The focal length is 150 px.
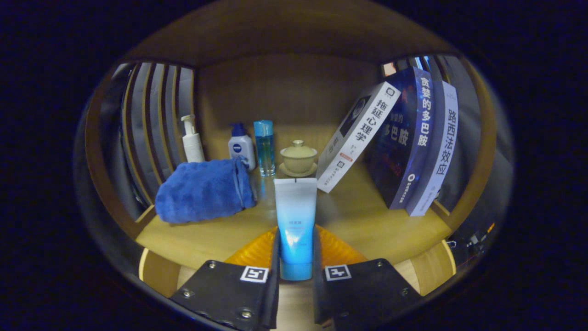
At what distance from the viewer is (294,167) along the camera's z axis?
31.6cm

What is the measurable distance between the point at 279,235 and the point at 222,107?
39.2 cm

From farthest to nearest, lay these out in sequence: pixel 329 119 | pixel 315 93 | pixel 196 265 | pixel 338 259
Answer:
pixel 329 119 > pixel 315 93 > pixel 196 265 > pixel 338 259

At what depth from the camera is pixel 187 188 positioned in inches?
7.25

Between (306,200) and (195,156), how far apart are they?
0.322m

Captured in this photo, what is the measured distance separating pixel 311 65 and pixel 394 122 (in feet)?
0.881

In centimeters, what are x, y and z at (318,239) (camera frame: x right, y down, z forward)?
(1.7, 6.3, 10.9)

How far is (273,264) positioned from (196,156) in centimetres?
34.3

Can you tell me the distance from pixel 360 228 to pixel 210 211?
0.221 m

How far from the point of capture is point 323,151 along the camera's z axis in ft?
1.326

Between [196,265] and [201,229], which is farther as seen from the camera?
[201,229]

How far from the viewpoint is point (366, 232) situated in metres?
0.180

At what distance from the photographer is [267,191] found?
28.5 centimetres

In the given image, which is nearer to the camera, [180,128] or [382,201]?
[382,201]

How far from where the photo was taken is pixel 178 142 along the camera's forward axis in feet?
0.886

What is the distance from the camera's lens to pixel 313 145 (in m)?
0.407

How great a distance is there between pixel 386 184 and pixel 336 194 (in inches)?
3.90

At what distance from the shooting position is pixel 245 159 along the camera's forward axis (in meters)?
0.347

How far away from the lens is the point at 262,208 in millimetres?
238

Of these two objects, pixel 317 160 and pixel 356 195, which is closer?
pixel 356 195

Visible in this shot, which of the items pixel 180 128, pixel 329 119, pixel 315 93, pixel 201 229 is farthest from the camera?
pixel 329 119

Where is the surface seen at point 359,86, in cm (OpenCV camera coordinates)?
(16.9, -27.0, 32.4)

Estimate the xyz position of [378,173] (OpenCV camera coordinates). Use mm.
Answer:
(175, 3, 291)
